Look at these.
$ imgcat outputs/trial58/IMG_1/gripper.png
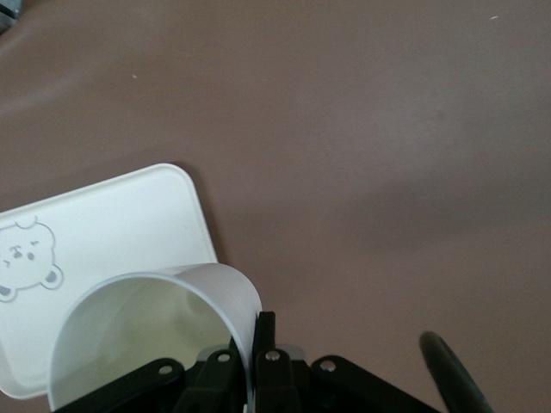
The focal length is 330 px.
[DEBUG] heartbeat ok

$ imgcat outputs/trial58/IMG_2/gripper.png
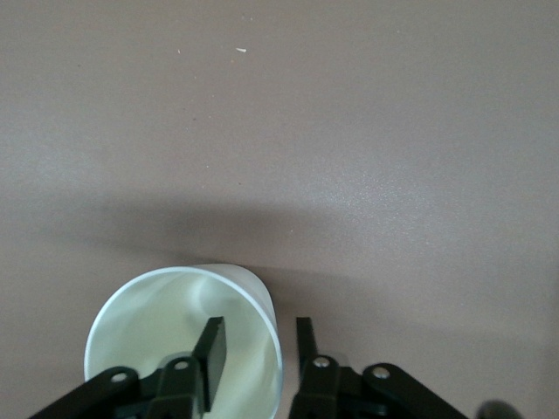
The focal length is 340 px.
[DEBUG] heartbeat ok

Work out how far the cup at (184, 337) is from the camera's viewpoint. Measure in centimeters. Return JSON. {"answer_cm": 18.4}
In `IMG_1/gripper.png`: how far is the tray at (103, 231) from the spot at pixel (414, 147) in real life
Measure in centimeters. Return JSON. {"answer_cm": 35.7}
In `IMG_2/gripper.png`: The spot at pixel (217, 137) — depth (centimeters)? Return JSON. {"answer_cm": 20.2}
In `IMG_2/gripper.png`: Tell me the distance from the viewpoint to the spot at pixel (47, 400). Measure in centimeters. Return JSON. {"answer_cm": 20.3}
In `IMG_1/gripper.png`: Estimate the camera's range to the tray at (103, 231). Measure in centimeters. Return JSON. {"answer_cm": 37.9}
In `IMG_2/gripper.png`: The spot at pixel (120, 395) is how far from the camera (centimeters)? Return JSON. {"answer_cm": 10.1}
